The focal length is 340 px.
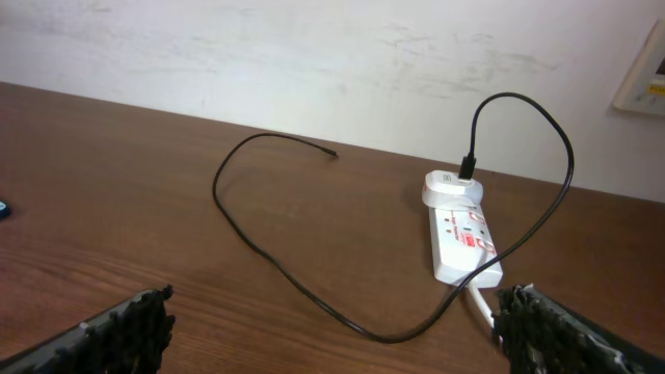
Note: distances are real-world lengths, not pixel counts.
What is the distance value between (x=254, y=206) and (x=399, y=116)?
0.304m

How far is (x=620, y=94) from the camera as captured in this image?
0.492 metres

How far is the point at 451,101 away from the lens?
0.552 metres

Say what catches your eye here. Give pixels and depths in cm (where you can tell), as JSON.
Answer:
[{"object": "white wall fitting", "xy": [646, 73], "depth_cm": 46.9}, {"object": "cable", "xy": [272, 260]}]

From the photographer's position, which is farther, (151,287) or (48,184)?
(48,184)

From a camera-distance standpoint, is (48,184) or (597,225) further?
(597,225)

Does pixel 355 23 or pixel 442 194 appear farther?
pixel 355 23

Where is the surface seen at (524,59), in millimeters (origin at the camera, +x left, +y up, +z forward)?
(-293, 190, 503)

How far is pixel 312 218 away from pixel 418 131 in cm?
28.1

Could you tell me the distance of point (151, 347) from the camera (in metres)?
0.085

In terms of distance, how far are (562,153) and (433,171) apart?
27.3cm

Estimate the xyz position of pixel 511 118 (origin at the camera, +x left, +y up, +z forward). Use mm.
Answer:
(-296, 110, 545)

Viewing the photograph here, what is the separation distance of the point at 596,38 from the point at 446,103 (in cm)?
21.5

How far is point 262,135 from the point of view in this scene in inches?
24.37

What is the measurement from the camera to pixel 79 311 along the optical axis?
27.2 cm

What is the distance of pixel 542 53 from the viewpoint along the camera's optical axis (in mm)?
493

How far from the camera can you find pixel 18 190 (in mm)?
401

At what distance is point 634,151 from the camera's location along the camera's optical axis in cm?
52.9
